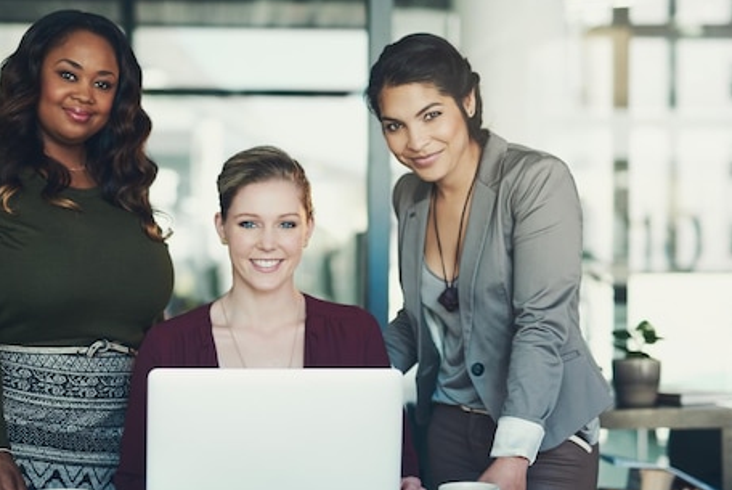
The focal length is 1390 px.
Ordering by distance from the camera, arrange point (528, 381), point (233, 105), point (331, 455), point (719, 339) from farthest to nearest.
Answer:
point (233, 105) → point (719, 339) → point (528, 381) → point (331, 455)

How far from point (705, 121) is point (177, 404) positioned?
298 cm

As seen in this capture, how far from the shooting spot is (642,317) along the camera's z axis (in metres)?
4.64

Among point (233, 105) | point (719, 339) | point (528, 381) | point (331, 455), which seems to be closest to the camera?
point (331, 455)

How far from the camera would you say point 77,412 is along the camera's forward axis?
2.97 meters

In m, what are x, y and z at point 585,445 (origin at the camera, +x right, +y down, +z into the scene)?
(0.47, 0.43, 2.99)

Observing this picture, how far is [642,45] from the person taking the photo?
468cm

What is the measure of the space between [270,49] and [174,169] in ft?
3.30

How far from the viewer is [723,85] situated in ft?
15.4

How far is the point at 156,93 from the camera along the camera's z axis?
8158mm

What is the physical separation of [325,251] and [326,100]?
3.67ft

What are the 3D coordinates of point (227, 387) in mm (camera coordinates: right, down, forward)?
(-217, 223, 2164)

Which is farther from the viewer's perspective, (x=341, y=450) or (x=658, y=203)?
(x=658, y=203)

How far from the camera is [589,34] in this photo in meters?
4.66

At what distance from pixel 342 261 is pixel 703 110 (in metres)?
2.58

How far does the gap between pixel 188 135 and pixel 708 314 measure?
4.13 m

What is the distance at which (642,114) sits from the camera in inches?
185

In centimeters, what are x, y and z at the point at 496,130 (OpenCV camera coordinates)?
(42, -37, 447)

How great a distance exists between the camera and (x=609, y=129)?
467cm

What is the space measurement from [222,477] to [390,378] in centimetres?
31

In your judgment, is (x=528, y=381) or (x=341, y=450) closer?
(x=341, y=450)

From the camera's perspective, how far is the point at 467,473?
3076mm

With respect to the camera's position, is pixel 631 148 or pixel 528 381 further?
pixel 631 148
